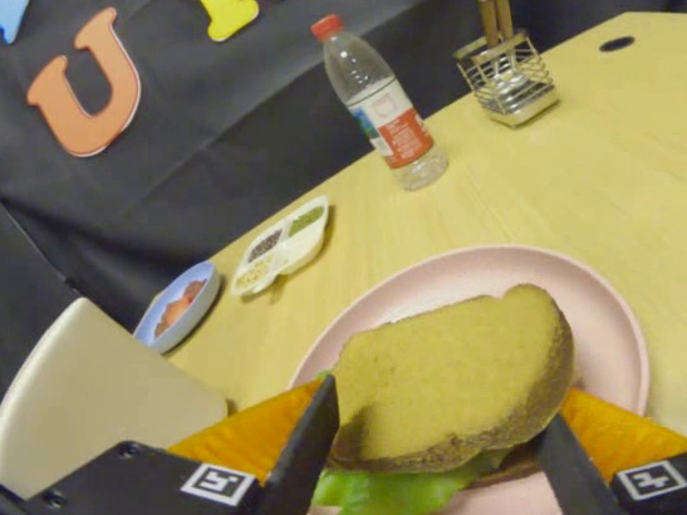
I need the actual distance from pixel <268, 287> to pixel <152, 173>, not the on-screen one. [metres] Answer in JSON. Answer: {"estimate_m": 0.527}
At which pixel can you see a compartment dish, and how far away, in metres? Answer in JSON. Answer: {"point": [280, 248], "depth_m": 0.529}
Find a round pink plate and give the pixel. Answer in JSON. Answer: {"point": [618, 333]}
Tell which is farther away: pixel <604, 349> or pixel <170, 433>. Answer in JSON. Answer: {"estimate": "pixel <170, 433>"}
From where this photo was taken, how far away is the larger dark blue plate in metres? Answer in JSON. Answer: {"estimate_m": null}
